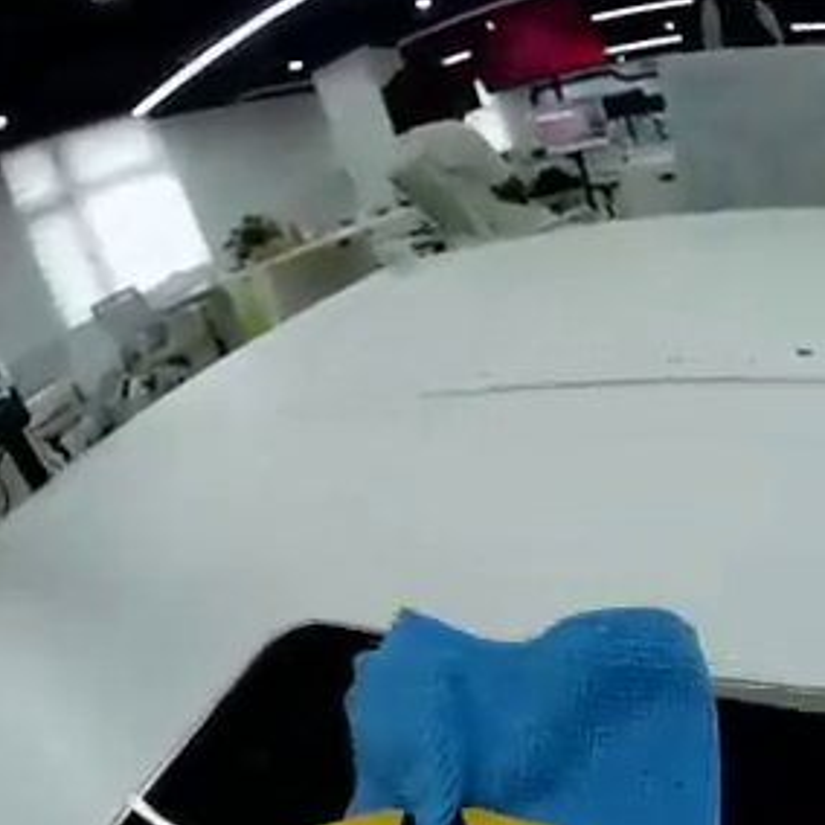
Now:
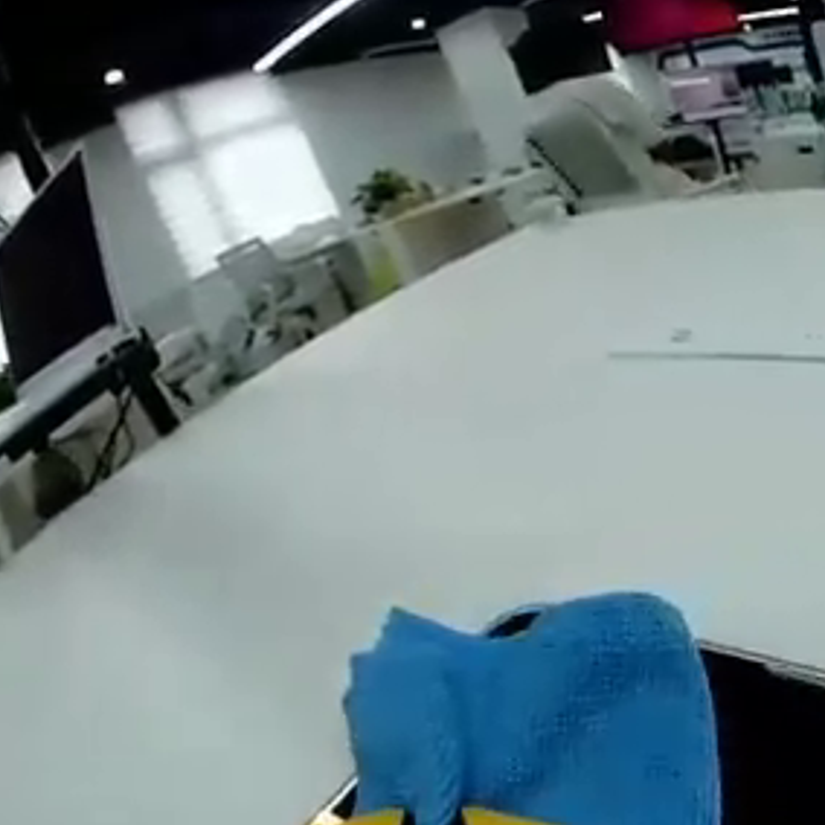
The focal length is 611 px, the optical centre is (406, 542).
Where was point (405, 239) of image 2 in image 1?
[275, 284]
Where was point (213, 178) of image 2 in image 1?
[90, 226]
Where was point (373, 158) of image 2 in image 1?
[245, 202]
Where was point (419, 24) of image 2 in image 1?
[296, 66]
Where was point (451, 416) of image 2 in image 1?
[279, 458]
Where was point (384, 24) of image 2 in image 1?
[262, 66]
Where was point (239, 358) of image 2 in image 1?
[116, 409]
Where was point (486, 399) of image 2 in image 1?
[311, 440]
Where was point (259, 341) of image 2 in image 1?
[135, 391]
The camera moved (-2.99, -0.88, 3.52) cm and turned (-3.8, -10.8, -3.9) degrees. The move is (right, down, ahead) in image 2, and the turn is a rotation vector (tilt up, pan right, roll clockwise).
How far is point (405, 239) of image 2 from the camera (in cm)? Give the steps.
Match in image 1: (275, 284)
Lens distortion: too large to triangulate
Depth ≈ 313.0 cm
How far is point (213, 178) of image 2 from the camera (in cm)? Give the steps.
Match in image 1: (90, 226)
Lens distortion: too large to triangulate
Depth ≈ 388.8 cm
